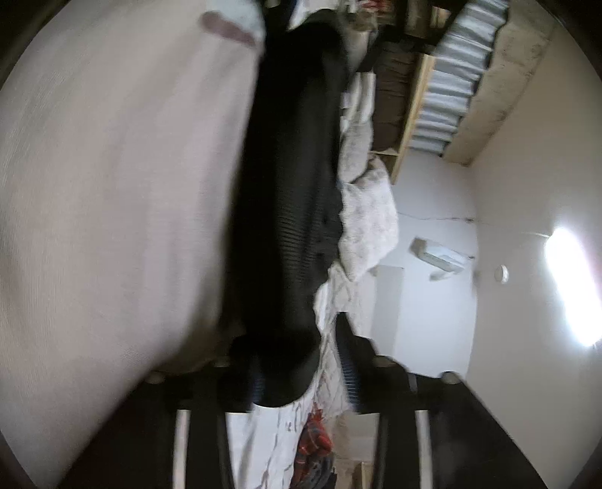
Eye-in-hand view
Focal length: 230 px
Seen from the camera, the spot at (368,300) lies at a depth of 101 centimetres.
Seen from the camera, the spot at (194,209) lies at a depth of 7 centimetres.
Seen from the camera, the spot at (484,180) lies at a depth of 114 centimetres.
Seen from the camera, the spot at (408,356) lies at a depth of 122 centimetres.
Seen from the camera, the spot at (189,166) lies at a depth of 7 centimetres.
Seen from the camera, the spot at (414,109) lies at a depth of 75 centimetres.
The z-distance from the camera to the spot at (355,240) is 83 centimetres.
